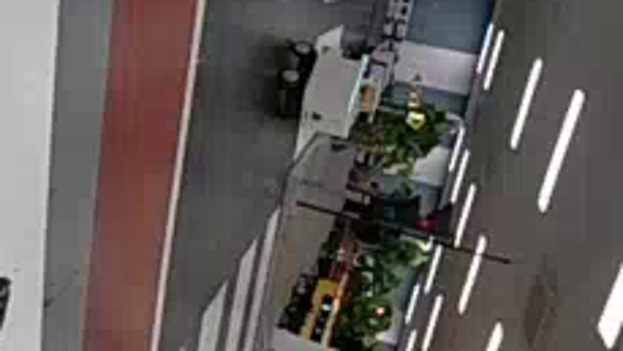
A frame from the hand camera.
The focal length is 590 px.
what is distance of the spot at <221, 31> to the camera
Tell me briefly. I'd say 3.39m.
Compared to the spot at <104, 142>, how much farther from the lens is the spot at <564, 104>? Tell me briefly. It's 4.33m farther away.
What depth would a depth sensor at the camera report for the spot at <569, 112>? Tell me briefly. About 6.19m from the camera.
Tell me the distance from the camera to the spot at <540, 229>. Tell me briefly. It's roughly 6.50m from the lens.
